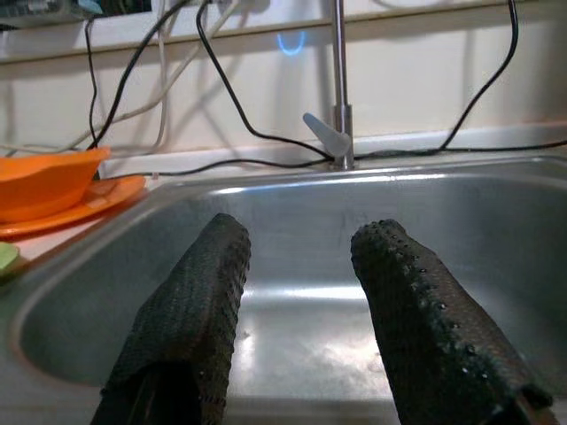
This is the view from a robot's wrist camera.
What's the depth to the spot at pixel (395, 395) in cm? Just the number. 7.3
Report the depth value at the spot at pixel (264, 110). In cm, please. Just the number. 56.2
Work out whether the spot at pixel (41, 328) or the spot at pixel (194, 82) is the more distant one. spot at pixel (194, 82)
